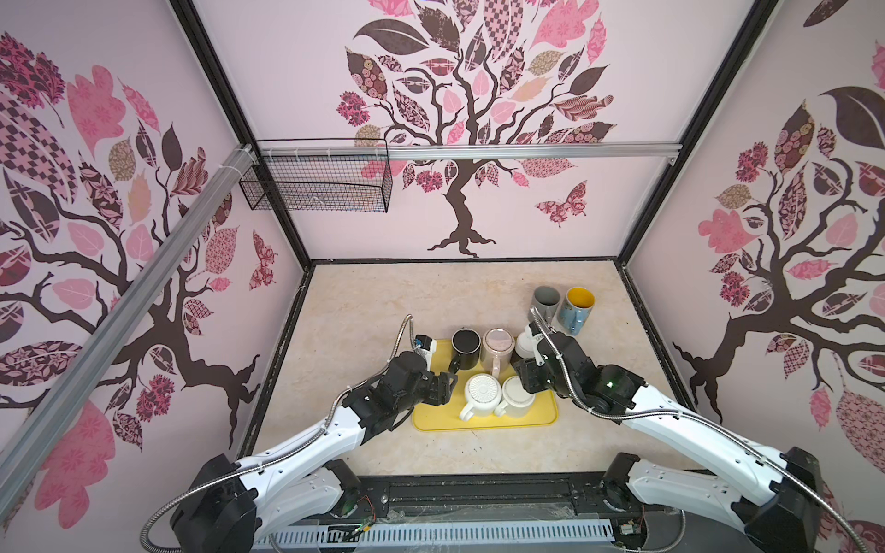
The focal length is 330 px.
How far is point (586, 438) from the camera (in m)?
0.839
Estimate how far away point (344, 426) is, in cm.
53.3
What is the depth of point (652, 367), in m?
0.968
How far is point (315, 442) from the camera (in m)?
0.494
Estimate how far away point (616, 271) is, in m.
1.209
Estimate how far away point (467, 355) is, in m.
0.910
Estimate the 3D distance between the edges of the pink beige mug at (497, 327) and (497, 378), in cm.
13.2
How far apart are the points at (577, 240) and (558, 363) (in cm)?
78.1
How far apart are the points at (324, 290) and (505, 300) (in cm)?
62.0
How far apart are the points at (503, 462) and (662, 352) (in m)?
0.635
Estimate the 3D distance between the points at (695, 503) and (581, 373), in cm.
25.8
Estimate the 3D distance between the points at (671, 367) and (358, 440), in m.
0.947
